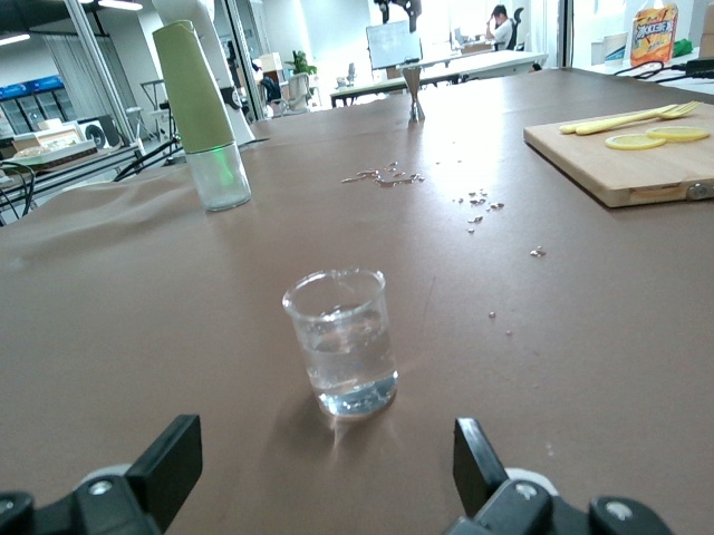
Q: Compute the depth of the point at (382, 406) in camera coordinates.
A: 31.8 cm
B: 21.4 cm
A: B
Q: Compute the depth of the point at (590, 190) in camera coordinates.
A: 88.9 cm
B: 41.0 cm
C: 18.9 cm
A: B
Q: i need the depth for the point at (595, 371)
A: 7.7 cm
B: 12.7 cm
C: 20.9 cm
A: C
Q: Measured from the camera, is the point at (549, 367) farther than the point at (276, 489)?
A: No
B: Yes
A: B
Q: When you look at this picture and think about how far things are from the camera, which would you say is nearer, the point at (443, 107) or the point at (443, 461)?
A: the point at (443, 107)
B: the point at (443, 461)
A: B
Q: What is the direct line distance between the point at (595, 371) and the point at (443, 461)?
A: 9.0 cm
B: 5.3 cm
C: 26.2 cm
D: 15.4 cm
A: A
